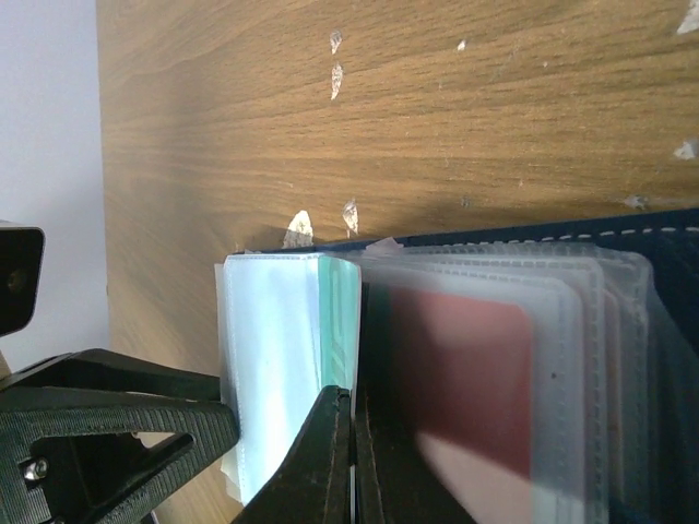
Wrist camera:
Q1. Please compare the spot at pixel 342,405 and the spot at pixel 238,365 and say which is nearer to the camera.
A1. The spot at pixel 342,405

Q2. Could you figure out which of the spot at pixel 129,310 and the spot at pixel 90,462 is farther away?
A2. The spot at pixel 129,310

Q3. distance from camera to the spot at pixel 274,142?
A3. 15.2 cm

